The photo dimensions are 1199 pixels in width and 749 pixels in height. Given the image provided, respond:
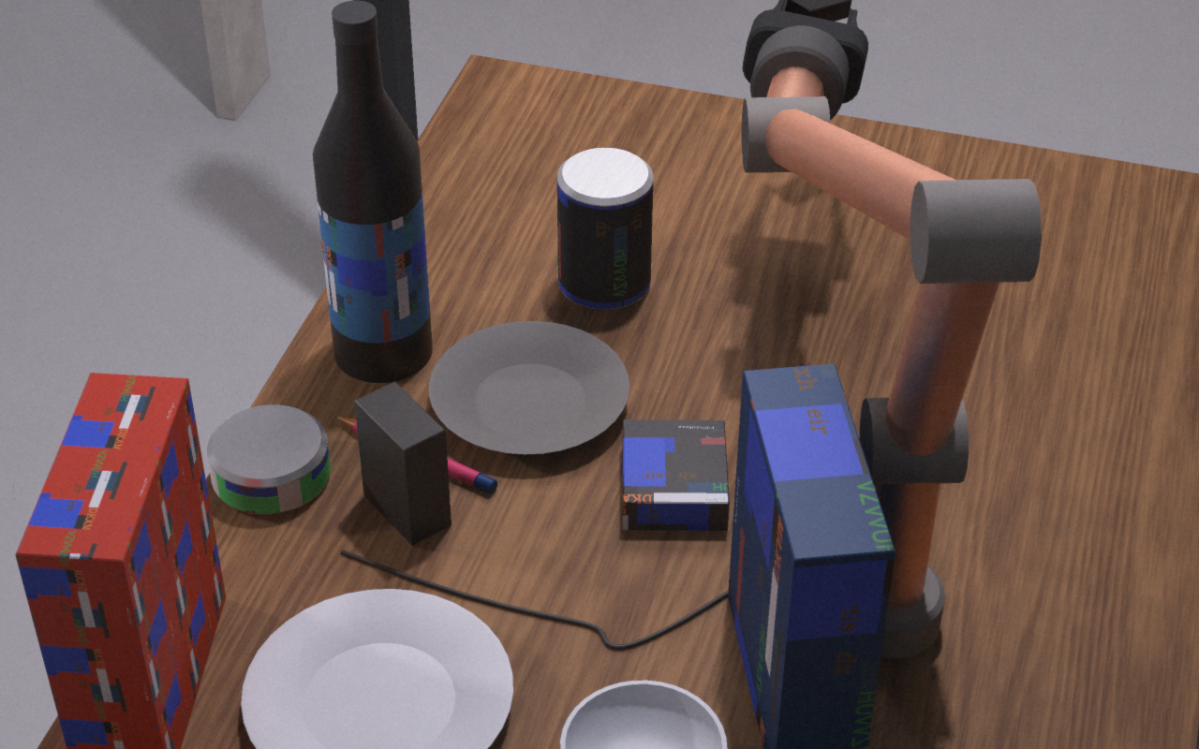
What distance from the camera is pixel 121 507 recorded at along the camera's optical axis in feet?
3.843

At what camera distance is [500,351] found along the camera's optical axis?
1.565 meters

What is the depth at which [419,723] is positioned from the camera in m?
1.302

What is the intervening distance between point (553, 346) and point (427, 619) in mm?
290

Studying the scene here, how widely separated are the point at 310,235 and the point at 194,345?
29.8 centimetres

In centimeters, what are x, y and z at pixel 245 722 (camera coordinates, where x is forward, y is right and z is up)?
(128.7, -22.2, -21.9)

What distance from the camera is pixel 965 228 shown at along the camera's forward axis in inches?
41.21

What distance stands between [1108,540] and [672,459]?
1.017ft

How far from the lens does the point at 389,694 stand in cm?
132.0

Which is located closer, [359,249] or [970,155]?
[359,249]

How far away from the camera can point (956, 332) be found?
1120 millimetres

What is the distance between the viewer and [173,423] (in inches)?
48.38

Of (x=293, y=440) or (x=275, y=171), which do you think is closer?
(x=293, y=440)

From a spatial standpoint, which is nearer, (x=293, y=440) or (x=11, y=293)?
(x=293, y=440)

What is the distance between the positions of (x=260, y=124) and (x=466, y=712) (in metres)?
2.249

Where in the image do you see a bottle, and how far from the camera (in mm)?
(371,214), 1448 mm

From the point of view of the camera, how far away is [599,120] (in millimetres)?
1818

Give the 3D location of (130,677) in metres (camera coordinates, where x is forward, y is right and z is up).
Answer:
(1.207, -0.276, -0.178)
